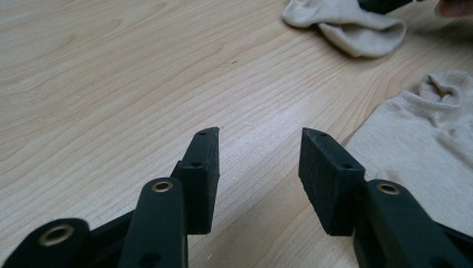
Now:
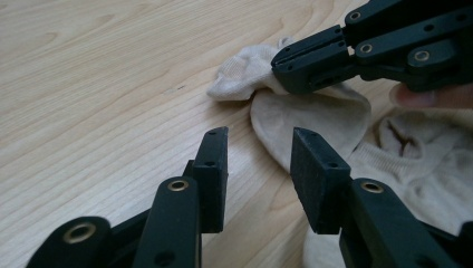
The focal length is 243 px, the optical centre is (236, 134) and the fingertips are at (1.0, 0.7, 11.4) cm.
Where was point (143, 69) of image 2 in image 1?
[199, 47]
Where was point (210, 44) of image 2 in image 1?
[255, 25]
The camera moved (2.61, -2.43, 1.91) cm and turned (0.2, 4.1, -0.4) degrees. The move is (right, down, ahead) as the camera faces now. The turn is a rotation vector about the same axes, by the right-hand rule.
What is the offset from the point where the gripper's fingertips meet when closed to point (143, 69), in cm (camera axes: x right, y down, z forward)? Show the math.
Same point in image 1: (199, 47)
Lens distortion: small
Corrected for the turn = (199, 47) rotated by (-0.2, -4.1, 0.4) degrees = (182, 46)
Parallax in x = 182 - 143 = 39 px
Pixels from centre = 182 - 236 = -54 px
Depth = (focal length * move right - pixels from centre * move ahead) / parallax = (243 * 2.61 - (-54) * 1.91) / 39 = (634.23 - (-103.14)) / 39 = 737.37 / 39 = 18.9 cm
Right of the camera = (x - centre x) * depth / focal length = (143 - 236) * 18.9 / 243 = -7.2 cm
Down from the camera = (y - centre y) * depth / focal length = (69 - 134) * 18.9 / 243 = -5.1 cm
Offset = (right, down, depth) - fingertips = (-7.2, -5.1, 18.9) - (1.0, 0.7, 11.4) = (-8.2, -5.8, 7.5) cm
Between the fingers? no
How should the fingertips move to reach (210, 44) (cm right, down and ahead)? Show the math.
Same point in image 1: (255, 25)
Lens distortion: small
Corrected for the turn = (255, 25) rotated by (-0.2, -4.1, 0.4) degrees = (238, 26)
Parallax in x = 238 - 210 = 28 px
Pixels from centre = 238 - 236 = 2 px
Depth = (focal length * move right - pixels from centre * move ahead) / parallax = (243 * 2.61 - 2 * 1.91) / 28 = (634.23 - 3.82) / 28 = 630.41 / 28 = 22.5 cm
Right of the camera = (x - centre x) * depth / focal length = (210 - 236) * 22.5 / 243 = -2.4 cm
Down from the camera = (y - centre y) * depth / focal length = (44 - 134) * 22.5 / 243 = -8.3 cm
Offset = (right, down, depth) - fingertips = (-2.4, -8.3, 22.5) - (1.0, 0.7, 11.4) = (-3.4, -9.0, 11.1) cm
Between the fingers? no
